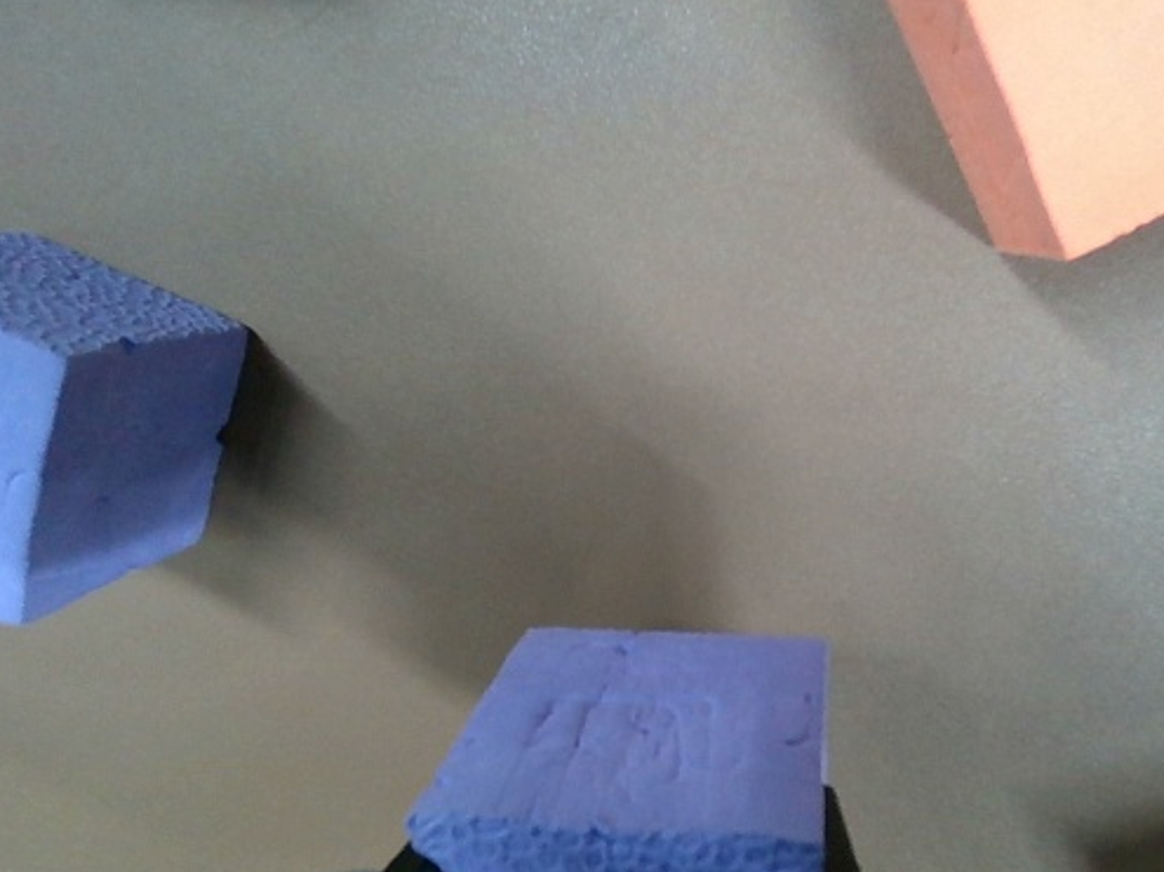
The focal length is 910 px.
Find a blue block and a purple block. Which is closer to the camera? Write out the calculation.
Blue block: pixel (621, 812), depth ≈ 12.7 cm
Purple block: pixel (88, 381), depth ≈ 16.9 cm
Comparison: 12.7 < 16.9
Closer to the camera: blue block
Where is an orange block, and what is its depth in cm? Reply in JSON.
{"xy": [1106, 81], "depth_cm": 12.9}
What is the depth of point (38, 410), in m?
0.165
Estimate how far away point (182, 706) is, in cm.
25.2
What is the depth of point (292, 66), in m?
0.197
